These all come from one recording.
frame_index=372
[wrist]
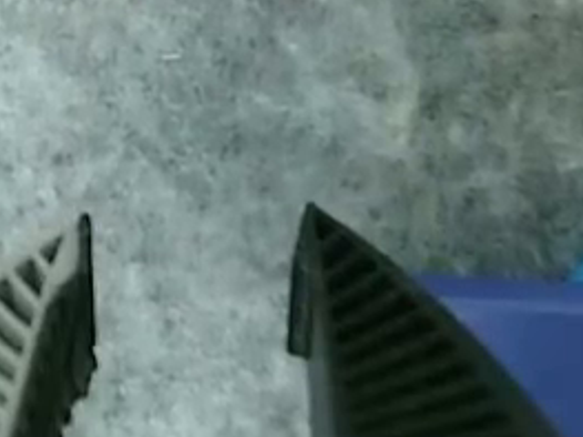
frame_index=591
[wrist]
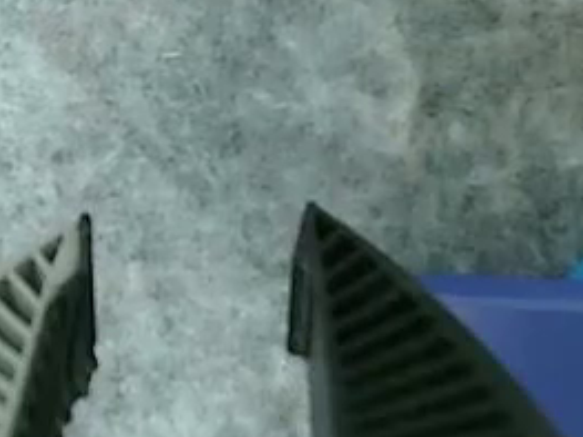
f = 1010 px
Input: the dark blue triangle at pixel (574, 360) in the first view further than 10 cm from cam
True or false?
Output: true
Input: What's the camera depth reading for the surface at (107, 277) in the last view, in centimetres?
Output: 15.2
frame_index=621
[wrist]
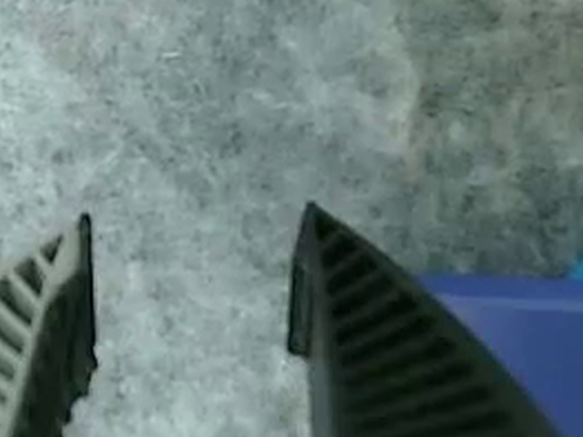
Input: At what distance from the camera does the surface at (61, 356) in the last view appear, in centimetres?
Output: 10.8
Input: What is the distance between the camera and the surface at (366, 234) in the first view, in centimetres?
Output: 15.7
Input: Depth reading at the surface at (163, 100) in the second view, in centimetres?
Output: 14.9
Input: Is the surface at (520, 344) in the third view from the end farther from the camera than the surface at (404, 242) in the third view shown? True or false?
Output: false
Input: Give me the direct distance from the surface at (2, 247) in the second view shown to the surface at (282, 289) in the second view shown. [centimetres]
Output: 4.3
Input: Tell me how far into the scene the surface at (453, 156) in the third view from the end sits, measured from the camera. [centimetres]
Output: 15.8
